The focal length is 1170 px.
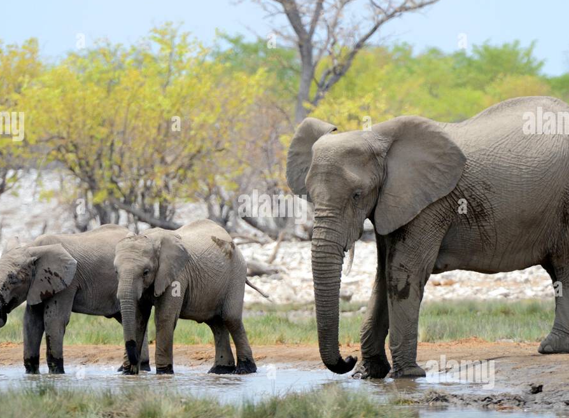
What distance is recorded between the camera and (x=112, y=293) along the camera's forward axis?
1449cm

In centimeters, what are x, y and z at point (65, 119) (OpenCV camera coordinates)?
(-649, -264, 3466)

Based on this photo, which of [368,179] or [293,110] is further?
[293,110]

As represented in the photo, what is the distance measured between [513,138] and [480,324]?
260 inches

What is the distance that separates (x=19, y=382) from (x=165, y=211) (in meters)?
24.7

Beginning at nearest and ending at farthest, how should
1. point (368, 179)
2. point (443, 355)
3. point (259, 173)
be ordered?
point (368, 179), point (443, 355), point (259, 173)

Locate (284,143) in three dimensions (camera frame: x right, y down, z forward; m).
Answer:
(0.01, -2.17, 38.91)

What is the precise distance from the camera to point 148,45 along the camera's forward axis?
3881 centimetres

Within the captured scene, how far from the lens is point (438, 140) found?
11.4 metres

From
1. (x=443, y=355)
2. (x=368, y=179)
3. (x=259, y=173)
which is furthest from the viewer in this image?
(x=259, y=173)

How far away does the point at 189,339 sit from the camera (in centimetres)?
1752

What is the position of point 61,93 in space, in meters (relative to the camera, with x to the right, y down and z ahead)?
(-6.85, -3.54, 35.96)

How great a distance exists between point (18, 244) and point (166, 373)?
237cm

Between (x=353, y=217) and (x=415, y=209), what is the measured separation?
26.7 inches

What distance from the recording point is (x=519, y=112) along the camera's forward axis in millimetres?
12531

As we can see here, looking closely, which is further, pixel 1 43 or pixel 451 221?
pixel 1 43

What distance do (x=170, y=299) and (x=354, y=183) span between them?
11.2ft

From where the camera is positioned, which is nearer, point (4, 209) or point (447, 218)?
point (447, 218)

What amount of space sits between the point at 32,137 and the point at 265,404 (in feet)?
88.8

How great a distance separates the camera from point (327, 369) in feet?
44.1

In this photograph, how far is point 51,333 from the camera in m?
13.5

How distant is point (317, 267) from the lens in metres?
10.7

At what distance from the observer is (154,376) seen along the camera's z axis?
12.8 metres
